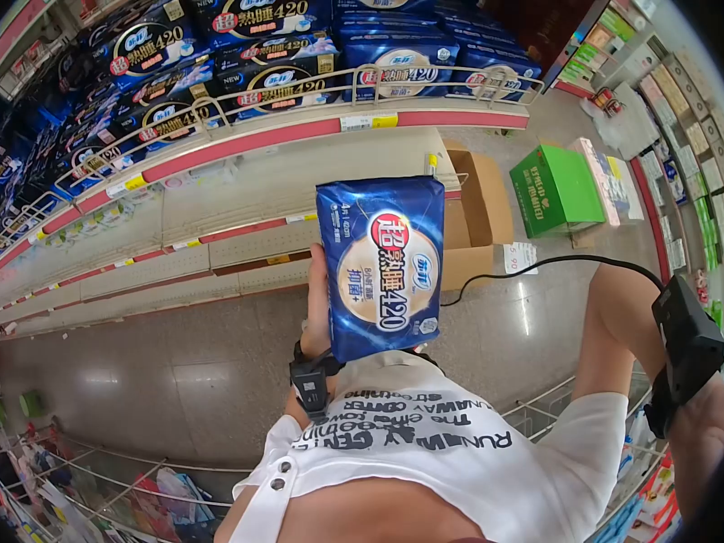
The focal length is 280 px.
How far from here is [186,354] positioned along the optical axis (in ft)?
4.13

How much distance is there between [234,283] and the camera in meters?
1.19

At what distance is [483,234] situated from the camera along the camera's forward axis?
1.36 m

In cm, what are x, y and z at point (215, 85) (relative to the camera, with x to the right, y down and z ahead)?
(-15.8, -20.5, 22.2)

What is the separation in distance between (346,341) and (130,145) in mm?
372

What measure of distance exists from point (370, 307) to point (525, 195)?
179.2 centimetres

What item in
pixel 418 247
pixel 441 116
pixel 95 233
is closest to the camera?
pixel 418 247

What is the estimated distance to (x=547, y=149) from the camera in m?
1.29

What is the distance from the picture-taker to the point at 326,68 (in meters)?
0.25

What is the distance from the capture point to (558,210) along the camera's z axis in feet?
4.35

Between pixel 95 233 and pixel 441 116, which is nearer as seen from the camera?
pixel 441 116

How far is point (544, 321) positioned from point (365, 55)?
1976 millimetres

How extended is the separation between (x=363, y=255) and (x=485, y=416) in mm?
225

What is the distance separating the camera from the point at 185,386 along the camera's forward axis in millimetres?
1222

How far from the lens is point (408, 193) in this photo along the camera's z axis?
0.625 ft

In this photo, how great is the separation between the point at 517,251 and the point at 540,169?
546 millimetres

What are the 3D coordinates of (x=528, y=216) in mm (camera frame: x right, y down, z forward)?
(1094, -351, 1554)

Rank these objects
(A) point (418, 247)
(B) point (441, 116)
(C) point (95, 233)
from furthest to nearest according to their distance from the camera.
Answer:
(C) point (95, 233) > (B) point (441, 116) > (A) point (418, 247)

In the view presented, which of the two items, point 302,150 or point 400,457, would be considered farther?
point 302,150

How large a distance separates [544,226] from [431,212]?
170.9 cm

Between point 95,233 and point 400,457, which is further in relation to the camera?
point 95,233

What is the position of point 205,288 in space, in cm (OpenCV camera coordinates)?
(-72.7, 8.1, 114.5)

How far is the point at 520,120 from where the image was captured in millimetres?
365
